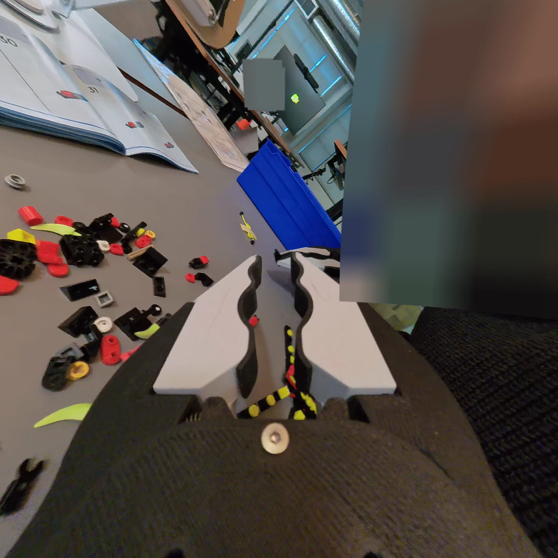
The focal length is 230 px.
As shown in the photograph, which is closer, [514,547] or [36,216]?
[514,547]

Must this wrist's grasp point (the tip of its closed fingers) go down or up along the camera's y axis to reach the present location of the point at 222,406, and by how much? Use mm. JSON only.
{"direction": "down", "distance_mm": 47}

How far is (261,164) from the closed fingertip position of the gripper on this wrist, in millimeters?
387

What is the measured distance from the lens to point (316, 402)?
22.5 centimetres

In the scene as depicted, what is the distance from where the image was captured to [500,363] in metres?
0.135

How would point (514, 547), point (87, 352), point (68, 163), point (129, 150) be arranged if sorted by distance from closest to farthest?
point (514, 547)
point (87, 352)
point (68, 163)
point (129, 150)

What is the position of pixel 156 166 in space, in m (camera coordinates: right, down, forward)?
(-0.143, -0.131, 0.272)

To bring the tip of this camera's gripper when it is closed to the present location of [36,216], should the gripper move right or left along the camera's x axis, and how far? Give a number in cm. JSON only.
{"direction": "left", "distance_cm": 13.3}

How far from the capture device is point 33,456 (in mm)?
87

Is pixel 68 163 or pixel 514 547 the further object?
pixel 68 163

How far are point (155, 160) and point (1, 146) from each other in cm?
15.1

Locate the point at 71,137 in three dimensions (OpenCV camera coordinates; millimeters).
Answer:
(-163, -112, 184)

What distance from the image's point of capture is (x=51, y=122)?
6.55 inches

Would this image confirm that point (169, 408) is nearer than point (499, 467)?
Yes

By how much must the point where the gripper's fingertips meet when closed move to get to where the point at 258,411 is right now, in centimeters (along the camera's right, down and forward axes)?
(-1.6, 11.5, 2.5)

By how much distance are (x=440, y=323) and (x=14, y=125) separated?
321 millimetres

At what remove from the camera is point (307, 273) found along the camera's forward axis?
0.113 m

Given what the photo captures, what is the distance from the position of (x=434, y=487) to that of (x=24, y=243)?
0.183 m

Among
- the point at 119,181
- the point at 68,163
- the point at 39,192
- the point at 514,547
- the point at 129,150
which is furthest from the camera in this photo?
the point at 129,150

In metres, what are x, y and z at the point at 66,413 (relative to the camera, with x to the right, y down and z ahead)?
(-0.089, 0.057, 0.098)

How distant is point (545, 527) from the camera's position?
0.312 feet

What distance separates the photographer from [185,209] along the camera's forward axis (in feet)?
0.888

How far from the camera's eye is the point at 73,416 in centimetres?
9.8

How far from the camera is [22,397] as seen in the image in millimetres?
93

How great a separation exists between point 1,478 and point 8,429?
15 mm

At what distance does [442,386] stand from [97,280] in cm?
17.7

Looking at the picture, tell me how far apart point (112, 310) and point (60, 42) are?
12.60 inches
